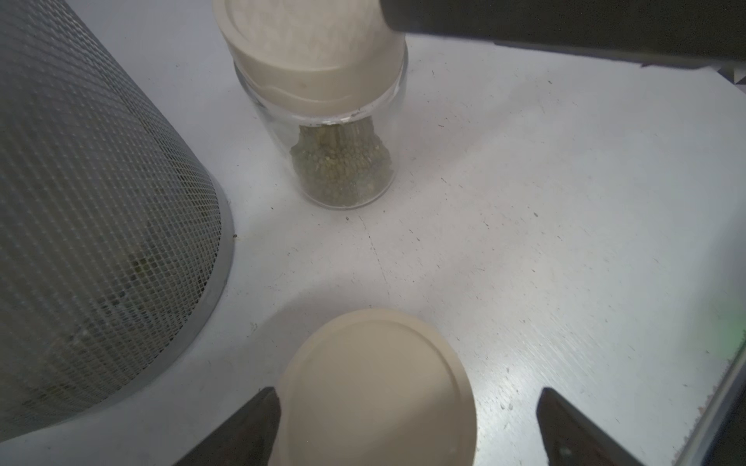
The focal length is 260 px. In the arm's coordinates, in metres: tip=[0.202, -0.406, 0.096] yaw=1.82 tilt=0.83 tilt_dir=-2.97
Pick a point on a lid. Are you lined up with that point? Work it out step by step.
Lid: pixel (317, 54)
Spot straight below the gripper: (379, 373)
Error right in the image: about -0.031 m
Error up in the image: about 0.114 m
Image right, in the arm's axes = (cos(yaw), sin(yaw)) = (cos(1.82), sin(1.82)) = (-0.247, 0.969)
Image up, in the arm's axes = (-sin(yaw), cos(yaw)) = (-0.969, -0.247)
Move = error right * image right + error up * image up = -0.031 * (-0.247, 0.969) + 0.114 * (-0.969, -0.247) = (-0.103, -0.058) m
Target = tip + move = (0.202, -0.406) + (-0.103, -0.058) = (0.099, -0.464) m
Distance to move = sqrt((-0.103)^2 + (-0.058)^2) = 0.118 m
Lined up (within 0.02 m)? 0.118 >= 0.02, so no
